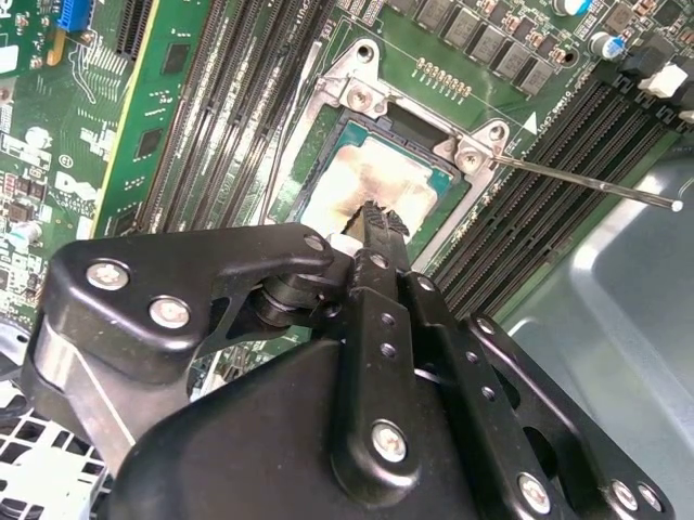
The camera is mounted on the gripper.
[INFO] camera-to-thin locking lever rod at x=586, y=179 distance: 11.9 cm
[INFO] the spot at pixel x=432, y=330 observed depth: 10.1 cm
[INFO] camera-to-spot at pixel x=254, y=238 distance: 10.1 cm
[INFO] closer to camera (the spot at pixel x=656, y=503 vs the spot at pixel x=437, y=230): the spot at pixel x=656, y=503
